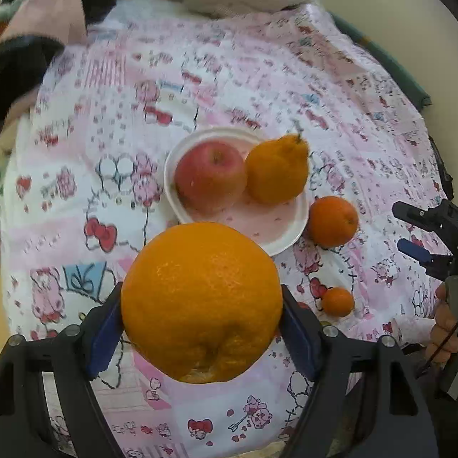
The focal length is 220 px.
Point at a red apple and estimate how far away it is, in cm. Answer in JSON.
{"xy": [209, 176], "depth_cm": 21.8}
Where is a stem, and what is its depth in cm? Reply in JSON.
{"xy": [299, 136], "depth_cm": 22.4}
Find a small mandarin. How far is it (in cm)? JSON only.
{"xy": [337, 301], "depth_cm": 22.6}
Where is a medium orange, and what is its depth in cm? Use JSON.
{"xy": [332, 221], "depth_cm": 24.2}
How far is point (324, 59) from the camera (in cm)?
47.7
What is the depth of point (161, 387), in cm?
18.0
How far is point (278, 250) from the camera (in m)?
0.244
